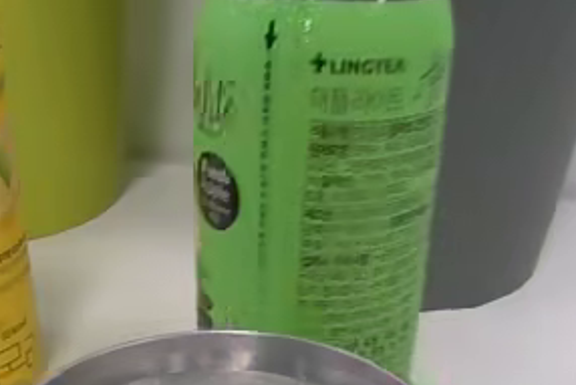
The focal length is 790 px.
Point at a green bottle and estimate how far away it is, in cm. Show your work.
Location: (325, 61)
Endpoints: (196, 36), (448, 65)
Size in pixels = √((448 − 196)² + (65 − 36)²) = 254 px
Actual size ≈ 5.8 cm
Distance from the camera = focal length × actual size ÷ size in pixels = 790 × 5.8 ÷ 254 = 18.0 cm
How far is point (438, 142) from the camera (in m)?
0.19
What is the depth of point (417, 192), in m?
0.19
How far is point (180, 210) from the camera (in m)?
0.48
